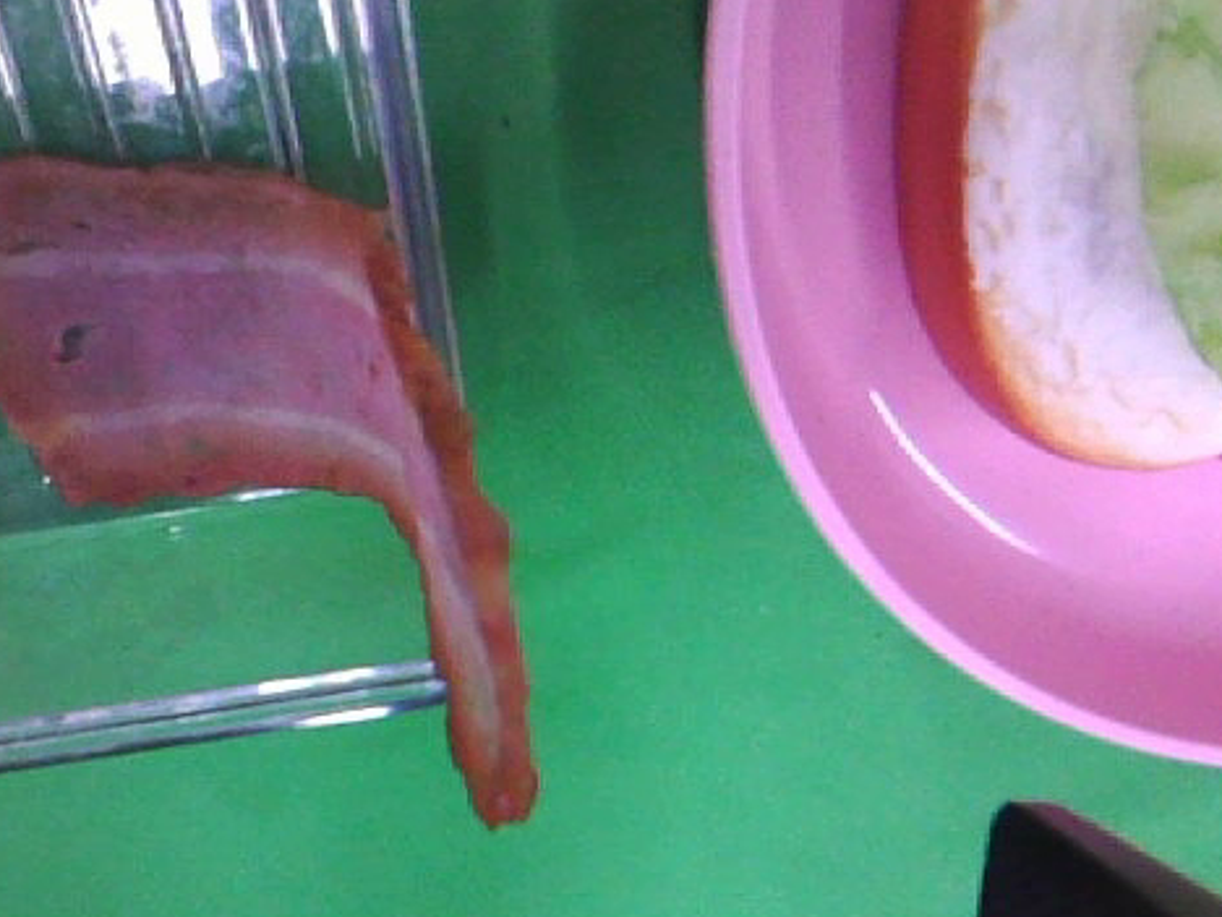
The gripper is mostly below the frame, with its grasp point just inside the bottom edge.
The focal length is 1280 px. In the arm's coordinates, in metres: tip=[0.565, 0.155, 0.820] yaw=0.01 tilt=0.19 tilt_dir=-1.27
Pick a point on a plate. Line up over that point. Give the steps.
Plate: pixel (1121, 602)
Spot straight below the gripper: (440, 662)
Error right in the image ≈ 0.105 m
Error up in the image ≈ -0.014 m (measured in the arm's xy plane; from this camera angle, the point appears above the landing spot)
Image right, in the arm's axes = (cos(yaw), sin(yaw)) = (cos(0.01), sin(0.01)) = (1.000, 0.010)
Image up, in the arm's axes = (-sin(yaw), cos(yaw)) = (-0.010, 1.000)
Move = error right × image right + error up × image up = 0.105 × (1.000, 0.010) + (-0.014) × (-0.010, 1.000) = (0.105, -0.013) m
New position = tip + move = (0.565, 0.155) + (0.105, -0.013) = (0.670, 0.142) m
Distance to move = √(0.105² + (-0.013)²) = 0.106 m
Lined up already (within 0.02 m)? 0.106 ≥ 0.02, so no
